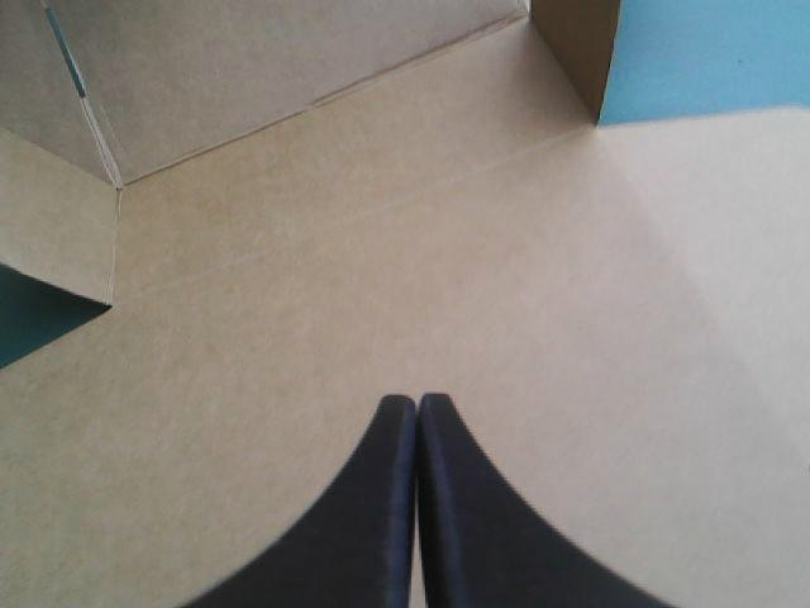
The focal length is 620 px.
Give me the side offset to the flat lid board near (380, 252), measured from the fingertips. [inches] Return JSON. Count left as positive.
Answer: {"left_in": 0.6}
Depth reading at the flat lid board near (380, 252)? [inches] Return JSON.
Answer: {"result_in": 13.5}
